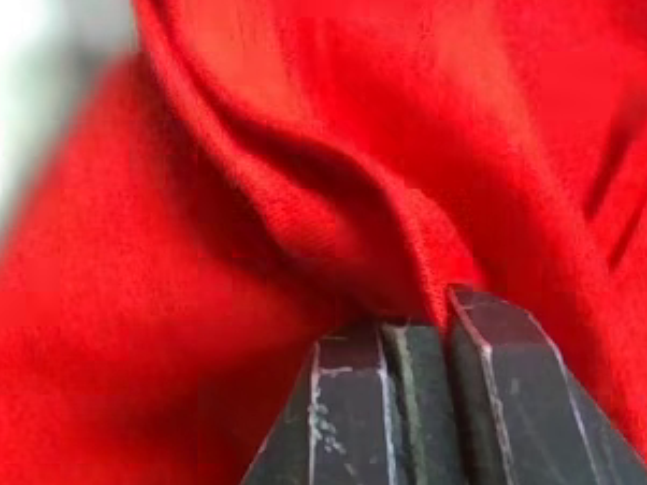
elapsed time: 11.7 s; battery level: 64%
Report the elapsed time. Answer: 11.7 s
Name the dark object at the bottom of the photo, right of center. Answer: It looks like the jaws of a gripper.
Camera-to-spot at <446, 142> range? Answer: ~4.1 inches
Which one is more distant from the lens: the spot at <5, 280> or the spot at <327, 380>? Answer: the spot at <5, 280>
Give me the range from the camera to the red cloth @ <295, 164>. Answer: ~3.9 inches
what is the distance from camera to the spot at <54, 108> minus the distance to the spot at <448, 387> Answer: ~1.6 inches
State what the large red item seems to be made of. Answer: Woven or knitted fabric.
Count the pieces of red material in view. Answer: There is one piece of red material in view.
